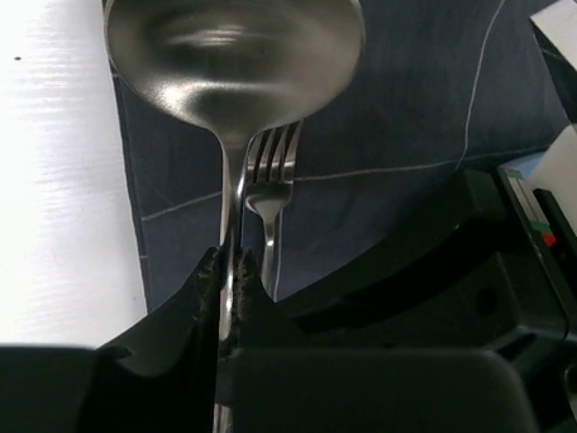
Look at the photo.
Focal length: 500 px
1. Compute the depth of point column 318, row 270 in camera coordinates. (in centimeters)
About 28.2 centimeters
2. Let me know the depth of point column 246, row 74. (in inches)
About 5.4 inches
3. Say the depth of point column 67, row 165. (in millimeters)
About 211 millimeters
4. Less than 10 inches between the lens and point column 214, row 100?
Yes
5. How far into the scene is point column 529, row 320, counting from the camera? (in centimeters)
About 11.9 centimeters
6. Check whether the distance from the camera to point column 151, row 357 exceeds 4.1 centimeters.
Yes
